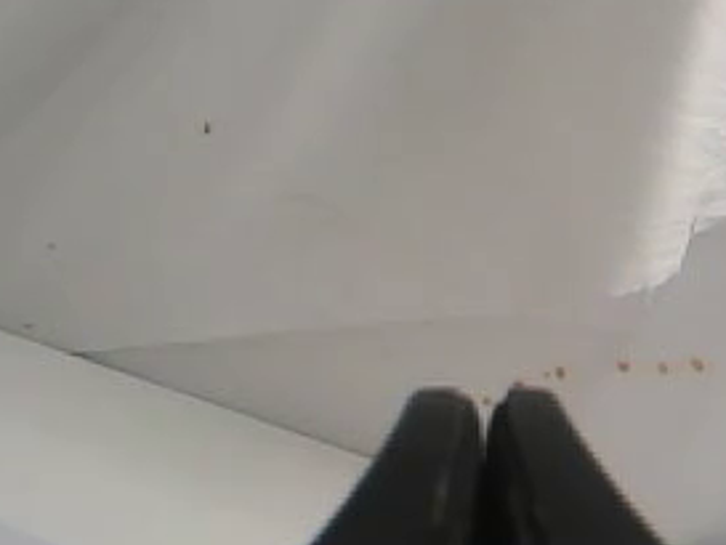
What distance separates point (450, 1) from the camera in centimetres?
74.5

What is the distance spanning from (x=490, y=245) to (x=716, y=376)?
151 millimetres

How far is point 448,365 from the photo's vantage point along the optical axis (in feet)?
2.678

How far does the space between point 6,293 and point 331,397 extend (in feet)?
0.862

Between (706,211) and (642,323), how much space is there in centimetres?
8.9

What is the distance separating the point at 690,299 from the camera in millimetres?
736

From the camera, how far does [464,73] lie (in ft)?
2.472

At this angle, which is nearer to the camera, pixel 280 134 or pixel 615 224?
pixel 615 224

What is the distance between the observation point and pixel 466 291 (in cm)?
79.0

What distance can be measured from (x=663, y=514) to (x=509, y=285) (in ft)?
0.539

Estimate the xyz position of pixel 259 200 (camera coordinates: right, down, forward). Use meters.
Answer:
(-0.066, -0.046, 0.841)

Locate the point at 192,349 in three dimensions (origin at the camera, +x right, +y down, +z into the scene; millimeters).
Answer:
(-114, 51, 901)

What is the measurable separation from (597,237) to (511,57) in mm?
115

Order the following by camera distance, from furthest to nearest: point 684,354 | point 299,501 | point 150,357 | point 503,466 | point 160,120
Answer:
point 150,357 > point 160,120 > point 299,501 > point 684,354 > point 503,466

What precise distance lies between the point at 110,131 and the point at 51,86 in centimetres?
5.3

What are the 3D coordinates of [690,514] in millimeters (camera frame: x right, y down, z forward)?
(193, 143, 774)

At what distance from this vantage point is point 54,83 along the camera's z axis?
89.2 cm

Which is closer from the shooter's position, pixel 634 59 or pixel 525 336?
pixel 634 59

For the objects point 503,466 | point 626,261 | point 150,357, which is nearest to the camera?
point 503,466

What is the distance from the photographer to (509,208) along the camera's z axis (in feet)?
2.503

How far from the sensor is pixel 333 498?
2.650 ft

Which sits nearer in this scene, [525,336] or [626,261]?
[626,261]

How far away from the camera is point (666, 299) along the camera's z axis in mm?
743
